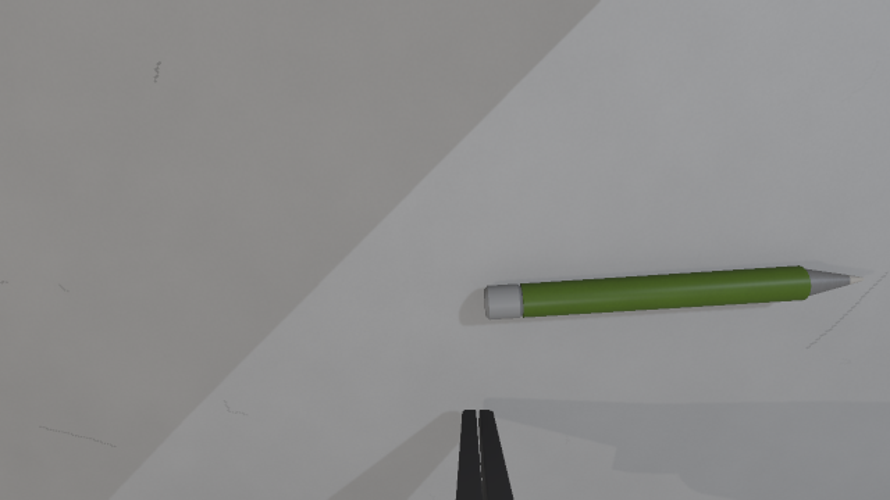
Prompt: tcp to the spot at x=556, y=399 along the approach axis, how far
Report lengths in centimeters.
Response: Around 0.6 centimeters.

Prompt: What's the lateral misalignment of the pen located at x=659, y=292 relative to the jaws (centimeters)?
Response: Right by 4.9 centimeters.

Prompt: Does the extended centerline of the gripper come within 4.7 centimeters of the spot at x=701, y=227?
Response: No.

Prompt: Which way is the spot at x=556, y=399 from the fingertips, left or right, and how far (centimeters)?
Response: Right by 2.6 centimeters.

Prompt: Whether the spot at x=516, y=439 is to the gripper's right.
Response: Yes.

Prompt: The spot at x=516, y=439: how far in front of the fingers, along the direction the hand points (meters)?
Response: Around 0.005 meters.

